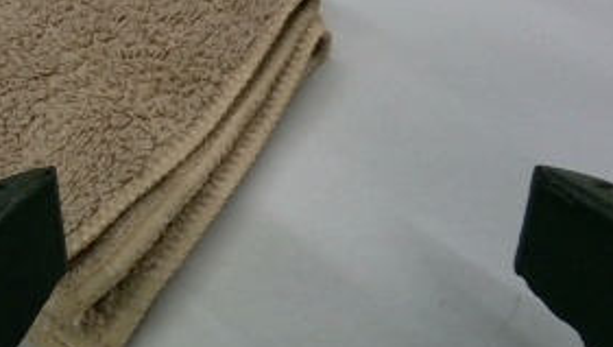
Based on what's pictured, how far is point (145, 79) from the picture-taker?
0.135 metres

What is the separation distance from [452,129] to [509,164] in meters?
0.018

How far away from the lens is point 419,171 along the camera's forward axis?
13.8 centimetres

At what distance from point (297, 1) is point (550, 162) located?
0.273 ft

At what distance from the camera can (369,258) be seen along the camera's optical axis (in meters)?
0.126

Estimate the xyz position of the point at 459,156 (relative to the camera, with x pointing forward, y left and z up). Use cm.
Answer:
(14.0, -4.2, 0.5)

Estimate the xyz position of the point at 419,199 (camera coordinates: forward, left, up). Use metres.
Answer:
(0.133, -0.030, -0.007)

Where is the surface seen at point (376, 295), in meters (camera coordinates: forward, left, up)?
(0.121, -0.017, -0.030)

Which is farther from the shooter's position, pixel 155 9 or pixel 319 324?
pixel 155 9

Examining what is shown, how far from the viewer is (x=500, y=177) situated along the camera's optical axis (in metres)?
0.137

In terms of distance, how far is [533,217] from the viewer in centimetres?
9.0

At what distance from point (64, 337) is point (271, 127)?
7.6 cm

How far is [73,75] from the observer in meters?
0.137

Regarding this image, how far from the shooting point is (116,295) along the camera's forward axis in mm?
112

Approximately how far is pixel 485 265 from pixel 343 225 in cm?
3.6

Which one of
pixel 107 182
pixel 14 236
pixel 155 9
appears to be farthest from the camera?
pixel 155 9

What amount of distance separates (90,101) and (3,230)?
0.241ft

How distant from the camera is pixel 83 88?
0.134 m

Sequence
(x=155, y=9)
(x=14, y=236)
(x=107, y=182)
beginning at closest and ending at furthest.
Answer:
(x=14, y=236)
(x=107, y=182)
(x=155, y=9)

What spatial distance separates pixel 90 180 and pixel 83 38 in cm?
5.3

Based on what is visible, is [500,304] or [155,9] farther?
[155,9]

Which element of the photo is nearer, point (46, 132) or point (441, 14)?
point (46, 132)

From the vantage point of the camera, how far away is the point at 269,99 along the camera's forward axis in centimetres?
13.7
